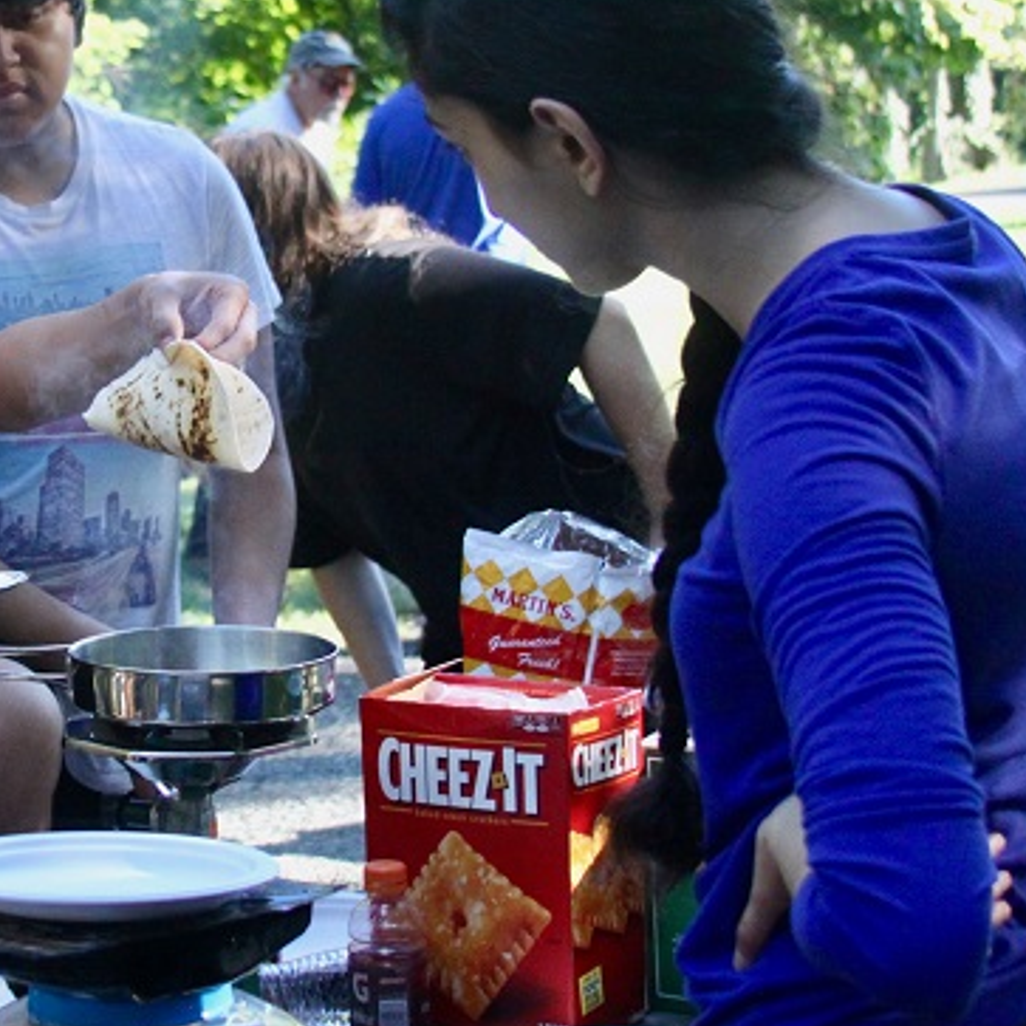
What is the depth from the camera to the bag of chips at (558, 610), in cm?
277.1
